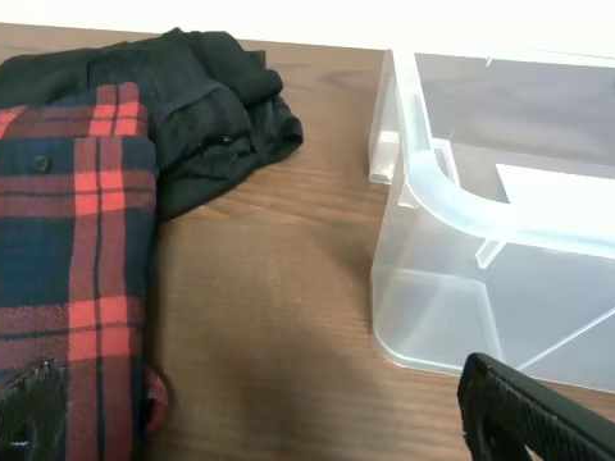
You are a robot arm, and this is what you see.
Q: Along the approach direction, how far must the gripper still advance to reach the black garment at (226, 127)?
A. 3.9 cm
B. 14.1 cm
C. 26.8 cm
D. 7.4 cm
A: C
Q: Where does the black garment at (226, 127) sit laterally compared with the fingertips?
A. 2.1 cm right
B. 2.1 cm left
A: B
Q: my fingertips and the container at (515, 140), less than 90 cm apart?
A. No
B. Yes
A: B
